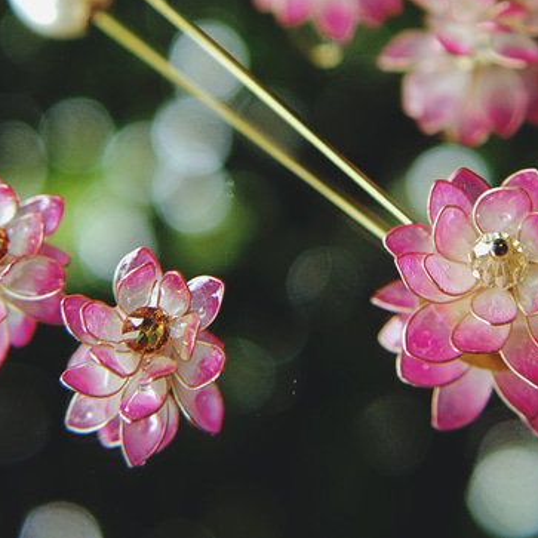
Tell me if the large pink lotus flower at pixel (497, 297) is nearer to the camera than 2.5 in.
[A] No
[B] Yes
[A]
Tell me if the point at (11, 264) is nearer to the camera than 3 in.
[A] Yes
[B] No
[B]
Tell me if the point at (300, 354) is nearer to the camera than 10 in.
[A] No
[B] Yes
[B]
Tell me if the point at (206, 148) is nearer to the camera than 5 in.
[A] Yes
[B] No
[B]
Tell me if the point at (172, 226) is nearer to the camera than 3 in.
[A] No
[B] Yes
[A]
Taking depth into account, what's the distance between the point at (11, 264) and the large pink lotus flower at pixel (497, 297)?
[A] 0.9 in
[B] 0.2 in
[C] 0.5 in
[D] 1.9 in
[D]
